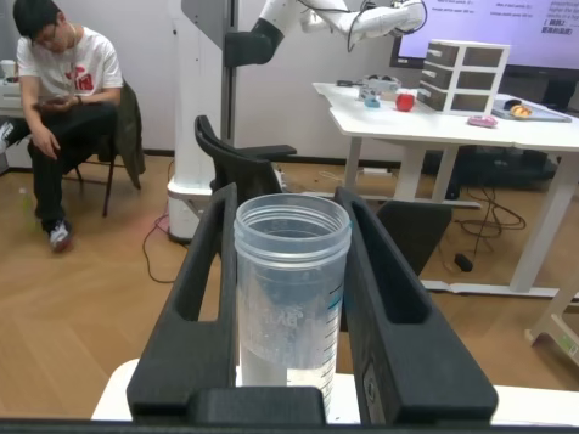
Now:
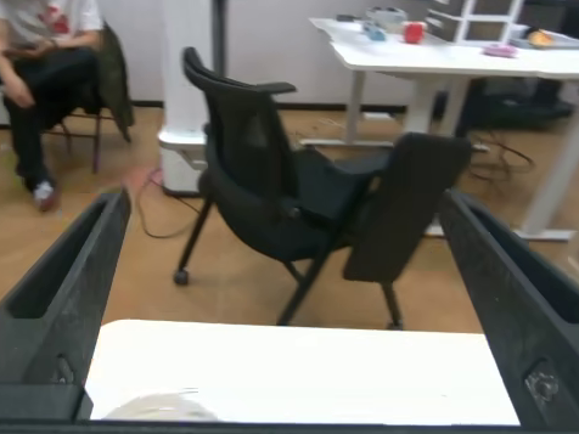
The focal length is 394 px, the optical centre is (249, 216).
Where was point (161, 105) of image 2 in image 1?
[171, 155]
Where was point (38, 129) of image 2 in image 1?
[58, 176]
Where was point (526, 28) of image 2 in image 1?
[509, 99]
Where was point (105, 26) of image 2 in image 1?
[124, 83]
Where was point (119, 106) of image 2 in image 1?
[132, 155]
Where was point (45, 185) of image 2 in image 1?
[61, 228]
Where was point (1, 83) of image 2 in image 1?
[30, 133]
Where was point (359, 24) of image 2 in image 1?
[357, 90]
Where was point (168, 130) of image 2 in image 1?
[177, 181]
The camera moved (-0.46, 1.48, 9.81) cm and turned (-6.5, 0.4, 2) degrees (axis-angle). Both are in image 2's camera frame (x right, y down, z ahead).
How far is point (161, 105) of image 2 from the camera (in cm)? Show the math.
In image 1: (171, 155)
Lens distortion: small
Without the rotation = (171, 155) rotated by (6.5, -0.4, -2) degrees = (163, 111)
Disparity in y = 111 - 105 = 6 px, too small to triangulate
Estimated depth ≈ 307.9 cm
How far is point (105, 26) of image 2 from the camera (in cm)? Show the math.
In image 1: (124, 83)
Lens distortion: small
Without the rotation = (124, 83) rotated by (6.5, -0.4, -2) degrees = (110, 35)
Disparity in y = 35 - 26 = 9 px, too small to triangulate
Estimated depth ≈ 193.5 cm
